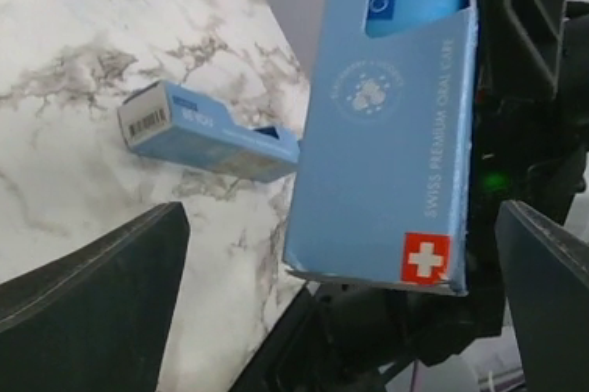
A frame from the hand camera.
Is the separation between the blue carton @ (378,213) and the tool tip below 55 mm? yes
